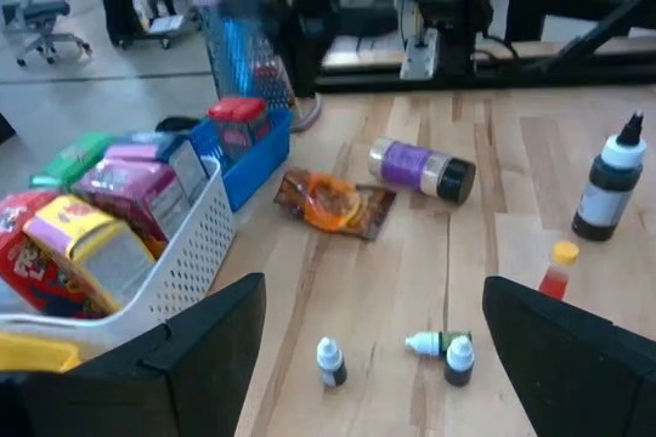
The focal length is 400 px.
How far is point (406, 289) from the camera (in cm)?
34.8
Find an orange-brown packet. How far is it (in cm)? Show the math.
Position in the image: (345, 208)
Edge pixels: (279, 191), (385, 216)
Size in the image = √((385 − 279)² + (216 − 191)²) = 109 px
True size ≈ 11.7 cm
Distance from the camera = focal length × true size ÷ size in the image = 400 × 11.7 ÷ 109 = 42.9 cm
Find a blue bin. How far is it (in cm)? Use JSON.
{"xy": [246, 175], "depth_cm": 45.7}
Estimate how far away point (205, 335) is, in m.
0.071
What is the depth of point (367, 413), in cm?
27.6
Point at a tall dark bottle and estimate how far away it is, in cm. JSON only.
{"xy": [616, 169], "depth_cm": 30.6}
